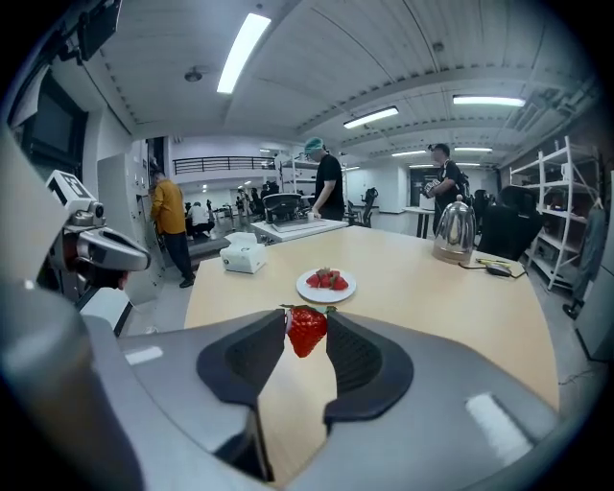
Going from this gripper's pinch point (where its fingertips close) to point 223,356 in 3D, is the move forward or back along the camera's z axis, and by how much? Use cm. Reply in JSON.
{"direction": "back", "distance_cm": 5.8}

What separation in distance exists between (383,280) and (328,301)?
0.178 meters

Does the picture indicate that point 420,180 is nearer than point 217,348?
No

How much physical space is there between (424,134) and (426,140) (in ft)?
1.627

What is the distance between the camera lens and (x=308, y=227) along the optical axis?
1.016 metres

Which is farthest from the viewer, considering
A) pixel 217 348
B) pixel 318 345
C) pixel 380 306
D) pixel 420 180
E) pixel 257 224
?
pixel 420 180

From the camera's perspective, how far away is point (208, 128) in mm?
2271

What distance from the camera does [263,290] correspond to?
0.367 metres

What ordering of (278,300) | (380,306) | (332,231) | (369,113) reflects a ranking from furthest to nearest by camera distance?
(369,113) → (332,231) → (278,300) → (380,306)

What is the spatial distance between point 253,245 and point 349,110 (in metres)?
3.172

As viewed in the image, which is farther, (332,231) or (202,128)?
(202,128)

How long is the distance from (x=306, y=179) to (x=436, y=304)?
352.1 cm

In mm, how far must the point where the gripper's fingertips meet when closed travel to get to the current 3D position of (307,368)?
145

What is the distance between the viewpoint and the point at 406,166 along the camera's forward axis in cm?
436.2

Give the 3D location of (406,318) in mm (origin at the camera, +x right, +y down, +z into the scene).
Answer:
(190, 152, 228)

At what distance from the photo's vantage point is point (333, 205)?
4.748ft

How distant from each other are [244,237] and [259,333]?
1.484 ft

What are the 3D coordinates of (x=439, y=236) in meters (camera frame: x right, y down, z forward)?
(0.499, -0.016, 0.437)

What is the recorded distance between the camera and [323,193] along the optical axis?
1383 millimetres

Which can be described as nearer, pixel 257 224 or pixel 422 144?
pixel 257 224

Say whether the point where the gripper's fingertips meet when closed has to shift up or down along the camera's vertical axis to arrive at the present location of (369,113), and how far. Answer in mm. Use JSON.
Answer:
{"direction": "up", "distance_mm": 2389}

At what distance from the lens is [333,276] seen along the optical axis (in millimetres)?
356

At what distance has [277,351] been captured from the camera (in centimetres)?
8.8

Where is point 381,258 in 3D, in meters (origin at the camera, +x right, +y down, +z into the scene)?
(0.267, 0.065, 0.492)

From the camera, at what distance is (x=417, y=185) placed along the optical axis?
441.1 centimetres

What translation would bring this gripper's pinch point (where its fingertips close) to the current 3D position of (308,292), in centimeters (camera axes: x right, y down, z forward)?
(0.8, 7.1, 23.1)

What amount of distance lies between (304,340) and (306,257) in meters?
0.464
